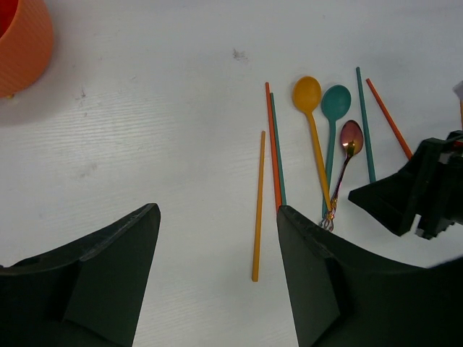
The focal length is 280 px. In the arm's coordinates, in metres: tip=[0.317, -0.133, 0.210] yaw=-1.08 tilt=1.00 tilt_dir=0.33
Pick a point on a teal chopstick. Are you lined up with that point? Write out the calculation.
Teal chopstick: pixel (279, 160)
Going straight down, the gripper lands at: (185, 207)
Gap right in the image ≈ 0.118 m
Gap up in the image ≈ 0.061 m
Image right, in the arm's axes = (cos(yaw), sin(yaw)) = (cos(-1.08), sin(-1.08)) = (0.471, -0.882)
Image up, in the arm's axes = (-sin(yaw), cos(yaw)) = (0.882, 0.471)
Move = gap right × image right + gap up × image up = 0.118 × (0.471, -0.882) + 0.061 × (0.882, 0.471) = (0.109, -0.075) m
Target = tip + move = (0.317, -0.133) + (0.109, -0.075) = (0.426, -0.208) m
Length of the move = √(0.109² + (-0.075)²) = 0.132 m
Lined up (within 0.02 m)? 0.132 ≥ 0.02, so no
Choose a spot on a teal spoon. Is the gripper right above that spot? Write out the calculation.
Teal spoon: pixel (335, 102)
Going straight down, the gripper lands at: (185, 207)
Gap right in the image ≈ 0.191 m
Gap up in the image ≈ 0.138 m
Image right, in the arm's axes = (cos(yaw), sin(yaw)) = (cos(-1.08), sin(-1.08)) = (0.471, -0.882)
Image up, in the arm's axes = (-sin(yaw), cos(yaw)) = (0.882, 0.471)
Move = gap right × image right + gap up × image up = 0.191 × (0.471, -0.882) + 0.138 × (0.882, 0.471) = (0.212, -0.103) m
Target = tip + move = (0.317, -0.133) + (0.212, -0.103) = (0.529, -0.236) m
Length of the move = √(0.212² + (-0.103)²) = 0.236 m
Lined up (within 0.02 m)? 0.236 ≥ 0.02, so no
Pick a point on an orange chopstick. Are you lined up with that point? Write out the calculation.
Orange chopstick: pixel (272, 144)
Going straight down, the gripper lands at: (185, 207)
Gap right in the image ≈ 0.107 m
Gap up in the image ≈ 0.079 m
Image right, in the arm's axes = (cos(yaw), sin(yaw)) = (cos(-1.08), sin(-1.08)) = (0.471, -0.882)
Image up, in the arm's axes = (-sin(yaw), cos(yaw)) = (0.882, 0.471)
Move = gap right × image right + gap up × image up = 0.107 × (0.471, -0.882) + 0.079 × (0.882, 0.471) = (0.120, -0.057) m
Target = tip + move = (0.317, -0.133) + (0.120, -0.057) = (0.437, -0.190) m
Length of the move = √(0.120² + (-0.057)²) = 0.133 m
Lined up (within 0.02 m)? 0.133 ≥ 0.02, so no
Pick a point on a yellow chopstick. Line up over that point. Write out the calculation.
Yellow chopstick: pixel (259, 210)
Going straight down, the gripper lands at: (185, 207)
Gap right in the image ≈ 0.091 m
Gap up in the image ≈ -0.003 m
Image right, in the arm's axes = (cos(yaw), sin(yaw)) = (cos(-1.08), sin(-1.08)) = (0.471, -0.882)
Image up, in the arm's axes = (-sin(yaw), cos(yaw)) = (0.882, 0.471)
Move = gap right × image right + gap up × image up = 0.091 × (0.471, -0.882) + (-0.003) × (0.882, 0.471) = (0.040, -0.082) m
Target = tip + move = (0.317, -0.133) + (0.040, -0.082) = (0.357, -0.215) m
Length of the move = √(0.040² + (-0.082)²) = 0.091 m
Already lined up (within 0.02 m)? 0.091 ≥ 0.02, so no
